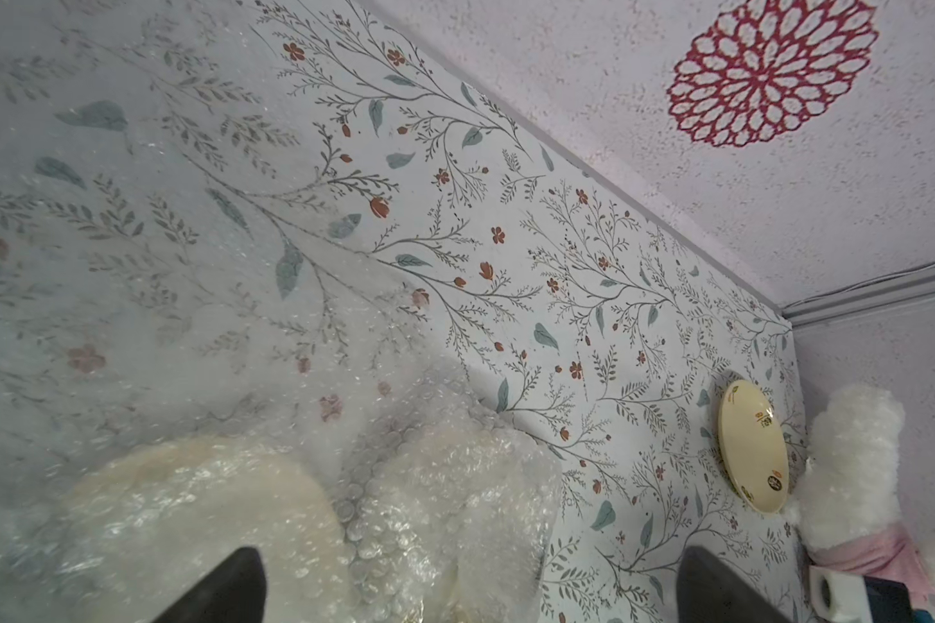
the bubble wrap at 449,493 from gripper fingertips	9 inches.
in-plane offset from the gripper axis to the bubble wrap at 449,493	Left 1 inch, down 6 inches.
